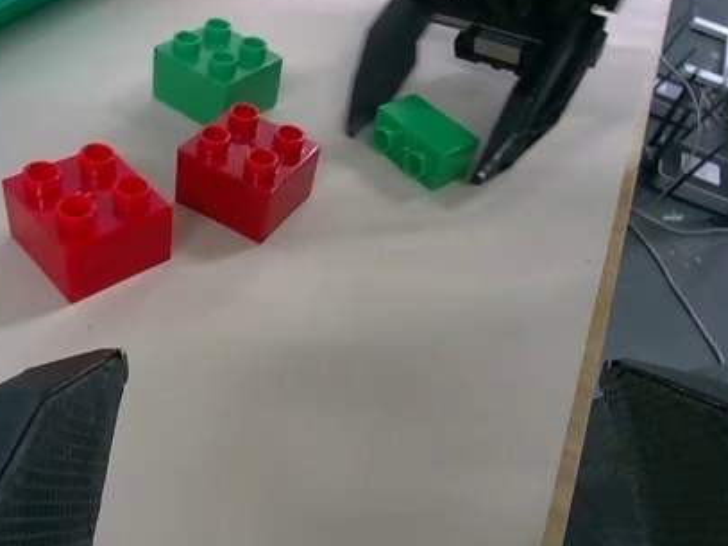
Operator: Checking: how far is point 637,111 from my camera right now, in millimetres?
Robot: I'd estimate 309 mm.
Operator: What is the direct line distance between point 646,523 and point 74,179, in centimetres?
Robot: roughly 16.0 cm
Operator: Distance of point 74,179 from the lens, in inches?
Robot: It's roughly 7.4 in from the lens.
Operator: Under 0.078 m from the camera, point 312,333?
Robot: No
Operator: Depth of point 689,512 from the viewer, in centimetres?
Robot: Looks like 8.1 cm.
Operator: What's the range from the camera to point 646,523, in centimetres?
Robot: 9.2 cm or so.
